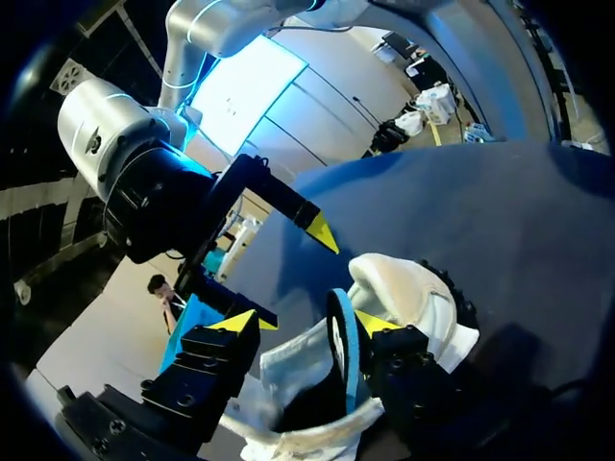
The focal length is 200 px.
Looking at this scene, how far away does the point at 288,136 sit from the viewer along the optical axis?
194.6 cm

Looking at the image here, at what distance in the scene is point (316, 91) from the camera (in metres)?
1.868

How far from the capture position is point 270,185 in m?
0.155

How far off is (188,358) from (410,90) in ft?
10.341

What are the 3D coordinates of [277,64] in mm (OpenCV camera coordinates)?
(-210, -1263, 1102)

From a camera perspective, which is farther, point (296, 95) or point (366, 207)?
point (296, 95)

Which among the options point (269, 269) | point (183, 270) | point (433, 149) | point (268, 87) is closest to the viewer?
point (183, 270)

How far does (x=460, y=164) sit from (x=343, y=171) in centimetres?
36.5

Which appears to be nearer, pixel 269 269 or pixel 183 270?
pixel 183 270

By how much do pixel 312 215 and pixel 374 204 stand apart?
0.733ft

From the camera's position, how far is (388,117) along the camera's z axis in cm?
210.8

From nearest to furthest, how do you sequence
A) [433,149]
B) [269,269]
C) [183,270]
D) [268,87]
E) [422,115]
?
[183,270] → [433,149] → [269,269] → [268,87] → [422,115]

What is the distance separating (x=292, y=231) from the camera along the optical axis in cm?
59.0

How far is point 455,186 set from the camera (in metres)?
0.210

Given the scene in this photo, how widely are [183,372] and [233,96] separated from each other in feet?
5.874

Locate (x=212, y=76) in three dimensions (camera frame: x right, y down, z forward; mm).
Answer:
(-753, -1290, 1142)

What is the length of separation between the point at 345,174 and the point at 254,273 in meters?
0.423

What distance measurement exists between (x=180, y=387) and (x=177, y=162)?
0.370 feet

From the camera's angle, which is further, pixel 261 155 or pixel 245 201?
pixel 245 201

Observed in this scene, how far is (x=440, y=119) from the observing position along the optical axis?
139.9 centimetres

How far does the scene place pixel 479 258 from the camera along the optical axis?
14.2 cm

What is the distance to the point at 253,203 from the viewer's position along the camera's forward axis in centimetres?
216.3

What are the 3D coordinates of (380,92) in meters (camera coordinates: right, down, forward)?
(0.934, -1.790, 1.966)
